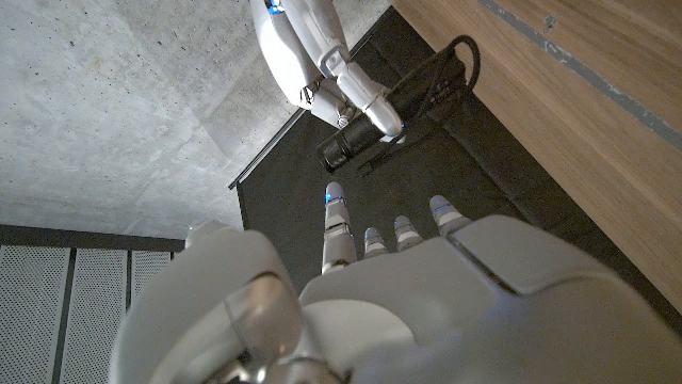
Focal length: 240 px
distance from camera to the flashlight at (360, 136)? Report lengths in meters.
0.208 meters

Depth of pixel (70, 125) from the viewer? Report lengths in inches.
29.1 inches

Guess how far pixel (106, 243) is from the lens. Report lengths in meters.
1.141 meters

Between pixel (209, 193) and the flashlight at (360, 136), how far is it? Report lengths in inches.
47.6 inches

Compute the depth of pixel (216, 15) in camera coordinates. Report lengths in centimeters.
66.7 centimeters

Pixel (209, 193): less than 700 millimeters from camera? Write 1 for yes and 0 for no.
0

